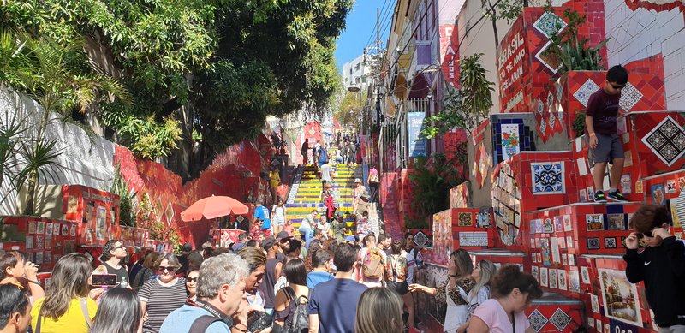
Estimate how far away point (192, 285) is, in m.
6.38
